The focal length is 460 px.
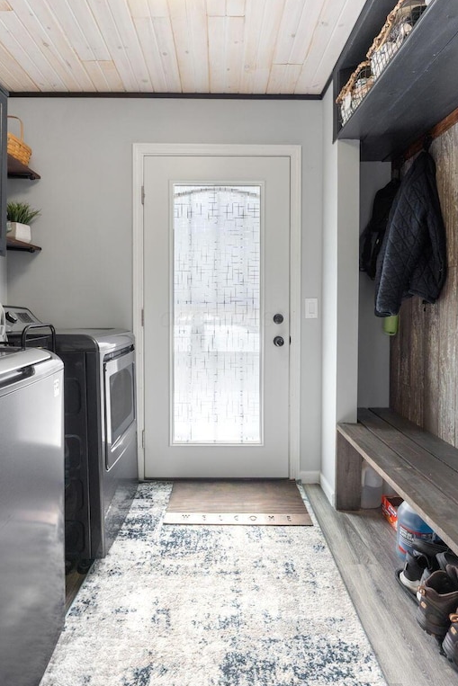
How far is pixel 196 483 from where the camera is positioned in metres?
2.79

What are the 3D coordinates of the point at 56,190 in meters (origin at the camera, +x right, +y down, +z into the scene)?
(-1.02, -0.90, 2.65)

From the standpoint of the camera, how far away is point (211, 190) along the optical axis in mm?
2676

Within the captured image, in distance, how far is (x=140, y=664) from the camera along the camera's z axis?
4.68 feet

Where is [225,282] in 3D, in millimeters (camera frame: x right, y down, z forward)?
(-23, -358, 2717)

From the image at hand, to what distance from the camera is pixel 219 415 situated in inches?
110

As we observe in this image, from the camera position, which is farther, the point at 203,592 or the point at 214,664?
the point at 203,592

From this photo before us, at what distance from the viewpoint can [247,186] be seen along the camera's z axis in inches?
106

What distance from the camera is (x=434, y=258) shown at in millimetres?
2066

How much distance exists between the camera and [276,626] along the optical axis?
1600 millimetres

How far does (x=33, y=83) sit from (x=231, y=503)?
256 cm

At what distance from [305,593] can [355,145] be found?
204 centimetres

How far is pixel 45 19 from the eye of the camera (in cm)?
190

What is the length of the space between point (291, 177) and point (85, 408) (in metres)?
1.76

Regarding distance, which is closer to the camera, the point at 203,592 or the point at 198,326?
the point at 203,592

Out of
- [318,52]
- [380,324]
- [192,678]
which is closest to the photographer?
[192,678]

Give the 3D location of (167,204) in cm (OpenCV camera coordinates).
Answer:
(-36, -82, 267)

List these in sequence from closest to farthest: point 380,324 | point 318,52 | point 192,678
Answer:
point 192,678
point 318,52
point 380,324

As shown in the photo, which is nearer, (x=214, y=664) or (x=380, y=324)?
(x=214, y=664)

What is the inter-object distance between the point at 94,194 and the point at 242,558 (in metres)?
2.09

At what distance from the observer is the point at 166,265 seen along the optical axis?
8.86 feet

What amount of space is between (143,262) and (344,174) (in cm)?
122

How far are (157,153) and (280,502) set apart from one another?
6.84ft
